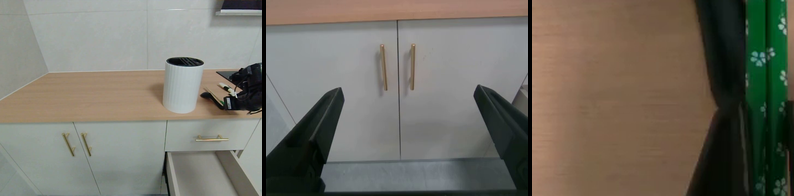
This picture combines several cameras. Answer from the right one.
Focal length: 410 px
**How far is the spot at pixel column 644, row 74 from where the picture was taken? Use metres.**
0.154 m

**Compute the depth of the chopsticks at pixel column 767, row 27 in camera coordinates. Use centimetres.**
14.1 cm

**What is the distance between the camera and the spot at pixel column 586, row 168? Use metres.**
0.150 m

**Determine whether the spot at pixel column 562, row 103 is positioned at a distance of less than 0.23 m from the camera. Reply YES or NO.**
YES

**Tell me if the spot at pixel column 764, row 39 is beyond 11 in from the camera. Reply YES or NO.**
NO

